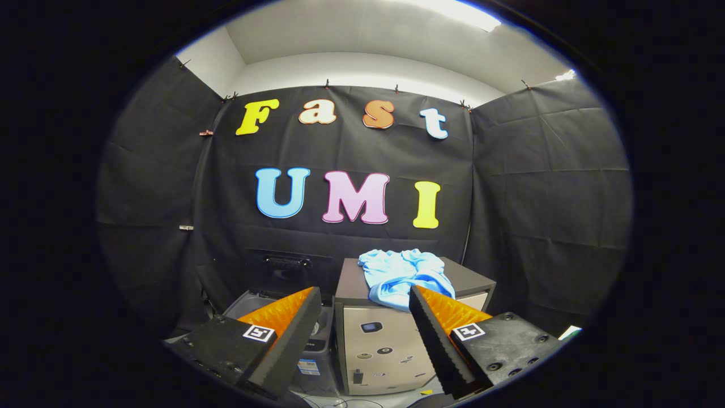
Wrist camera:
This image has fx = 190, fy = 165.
Q: From where the camera stands, is the grey washing machine near x=258, y=303 or the boxy beige cabinet near x=374, y=346 closer?
A: the boxy beige cabinet
Q: Find the depth of the spot at pixel x=406, y=131. In inches, please.
A: 40.7 inches
Q: Depth estimate for the spot at pixel x=345, y=139, please. In inches, please.
A: 39.3 inches
Q: Give the depth of the spot at pixel x=504, y=268 relative to the camera. In inches, please.
A: 31.2 inches
Q: depth of the spot at pixel x=494, y=95
In inches, please.
A: 42.3 inches
Q: Pick the farther one: the spot at pixel x=238, y=95 or the spot at pixel x=449, y=81.
A: the spot at pixel x=449, y=81
Q: Tell me how far it is between the grey washing machine near x=258, y=303 and the boxy beige cabinet near x=374, y=346. In inches, please.
A: 19.7 inches
